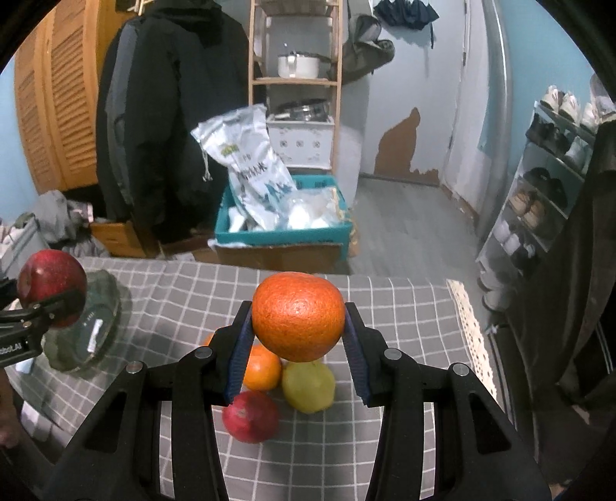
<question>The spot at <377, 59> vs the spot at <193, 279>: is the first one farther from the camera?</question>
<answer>yes</answer>
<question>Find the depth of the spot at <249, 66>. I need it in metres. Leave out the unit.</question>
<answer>0.585</answer>
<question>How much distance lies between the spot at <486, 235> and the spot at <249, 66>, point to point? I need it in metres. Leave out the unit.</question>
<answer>1.468</answer>
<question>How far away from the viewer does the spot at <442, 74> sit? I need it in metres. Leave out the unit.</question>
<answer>1.048</answer>
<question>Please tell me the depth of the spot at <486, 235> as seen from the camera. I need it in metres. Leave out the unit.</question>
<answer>1.093</answer>
